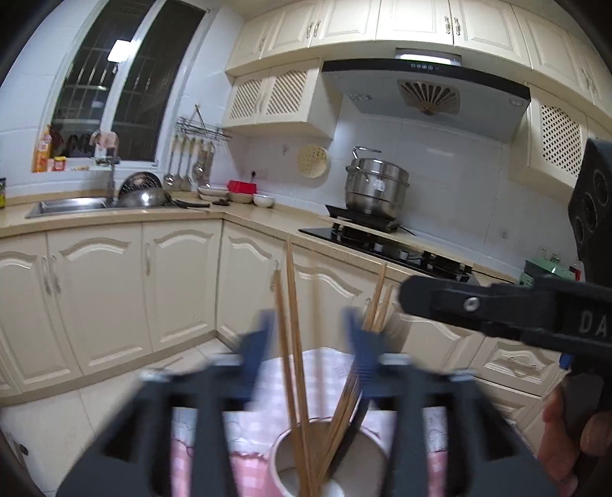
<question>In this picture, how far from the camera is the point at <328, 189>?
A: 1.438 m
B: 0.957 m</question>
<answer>A: 1.438 m</answer>
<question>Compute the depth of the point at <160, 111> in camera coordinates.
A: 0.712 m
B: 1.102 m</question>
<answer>B: 1.102 m</answer>
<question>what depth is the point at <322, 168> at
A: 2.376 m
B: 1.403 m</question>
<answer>B: 1.403 m</answer>
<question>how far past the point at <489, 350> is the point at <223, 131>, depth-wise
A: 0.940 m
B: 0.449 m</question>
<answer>A: 0.940 m</answer>
